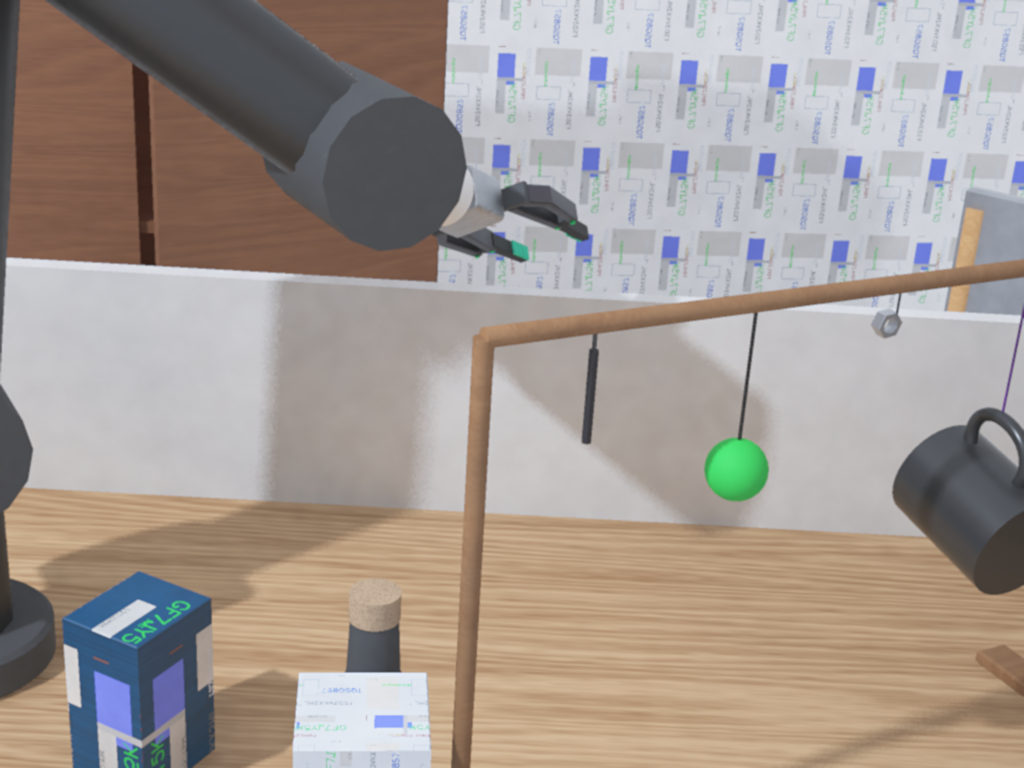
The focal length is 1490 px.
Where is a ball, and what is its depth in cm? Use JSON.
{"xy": [736, 469], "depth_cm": 90.9}
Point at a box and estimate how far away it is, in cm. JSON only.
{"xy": [140, 676], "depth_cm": 98.2}
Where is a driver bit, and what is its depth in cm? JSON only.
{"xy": [590, 396], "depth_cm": 84.9}
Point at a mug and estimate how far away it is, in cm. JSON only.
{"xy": [969, 500], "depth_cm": 101.7}
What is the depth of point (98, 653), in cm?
99.2
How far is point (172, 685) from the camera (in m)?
1.016
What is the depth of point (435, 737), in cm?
111.1
